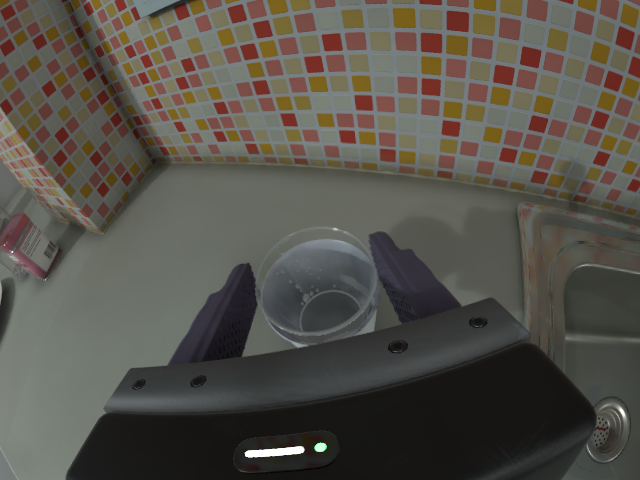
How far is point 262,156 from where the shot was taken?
0.438 m

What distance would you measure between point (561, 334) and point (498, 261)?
0.106m

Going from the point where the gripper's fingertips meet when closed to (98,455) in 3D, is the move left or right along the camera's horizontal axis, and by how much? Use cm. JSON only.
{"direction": "left", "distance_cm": 4.5}

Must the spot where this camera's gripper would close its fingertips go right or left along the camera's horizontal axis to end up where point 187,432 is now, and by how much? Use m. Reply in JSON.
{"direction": "left", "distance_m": 0.023}

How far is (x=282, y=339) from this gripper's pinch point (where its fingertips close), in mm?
128

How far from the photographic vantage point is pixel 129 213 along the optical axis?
45.2 cm

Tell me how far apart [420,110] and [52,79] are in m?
0.519

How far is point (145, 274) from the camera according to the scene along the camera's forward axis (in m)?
0.361

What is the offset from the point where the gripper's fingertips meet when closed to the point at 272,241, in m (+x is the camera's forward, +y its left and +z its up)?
(0.169, 0.052, 0.014)

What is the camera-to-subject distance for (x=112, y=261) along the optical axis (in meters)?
0.390

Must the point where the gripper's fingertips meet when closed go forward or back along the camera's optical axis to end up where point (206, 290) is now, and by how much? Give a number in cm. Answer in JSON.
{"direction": "forward", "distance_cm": 14.4}

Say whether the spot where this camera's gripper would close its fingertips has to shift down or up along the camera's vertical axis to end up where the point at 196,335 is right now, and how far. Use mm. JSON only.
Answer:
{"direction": "down", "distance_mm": 22}

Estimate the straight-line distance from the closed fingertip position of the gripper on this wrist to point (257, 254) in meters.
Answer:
0.176

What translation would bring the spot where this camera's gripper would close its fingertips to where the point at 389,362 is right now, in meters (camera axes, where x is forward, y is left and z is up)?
(-0.124, -0.020, -0.011)

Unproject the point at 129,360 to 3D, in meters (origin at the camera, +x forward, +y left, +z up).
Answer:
(0.288, 0.225, -0.142)

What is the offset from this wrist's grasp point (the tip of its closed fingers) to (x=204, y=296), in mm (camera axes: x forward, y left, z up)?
(140, 128, -49)

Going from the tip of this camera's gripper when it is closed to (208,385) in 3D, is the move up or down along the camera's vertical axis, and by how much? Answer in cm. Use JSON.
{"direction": "down", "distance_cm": 2.0}

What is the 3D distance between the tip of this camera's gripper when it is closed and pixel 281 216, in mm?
201

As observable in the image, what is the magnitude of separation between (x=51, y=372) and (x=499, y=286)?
594mm

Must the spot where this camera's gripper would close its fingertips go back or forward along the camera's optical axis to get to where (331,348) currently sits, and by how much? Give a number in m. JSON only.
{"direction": "back", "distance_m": 0.114}
